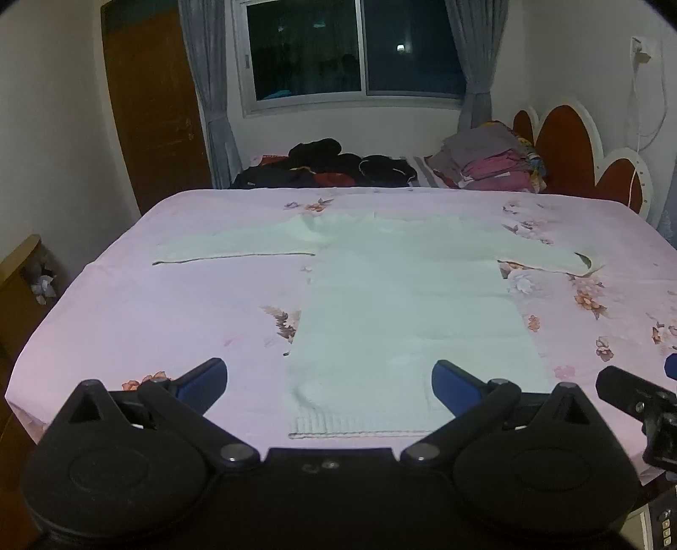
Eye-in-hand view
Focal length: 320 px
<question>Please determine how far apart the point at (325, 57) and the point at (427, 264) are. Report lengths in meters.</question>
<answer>distance from the point at (325, 57) to the point at (427, 264) is roughly 2.05 metres</answer>
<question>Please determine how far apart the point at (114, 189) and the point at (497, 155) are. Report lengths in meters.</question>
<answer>distance from the point at (114, 189) to the point at (497, 155) is roughly 3.07 metres</answer>
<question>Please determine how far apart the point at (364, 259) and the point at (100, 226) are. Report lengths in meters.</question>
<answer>distance from the point at (364, 259) to the point at (100, 226) is roughly 2.68 metres</answer>
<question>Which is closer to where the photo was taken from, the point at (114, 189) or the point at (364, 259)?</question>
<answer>Looking at the point at (114, 189) and the point at (364, 259), the camera sits closer to the point at (364, 259).</answer>
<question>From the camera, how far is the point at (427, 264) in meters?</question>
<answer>The distance from the camera to the point at (427, 264) is 0.58 metres.</answer>
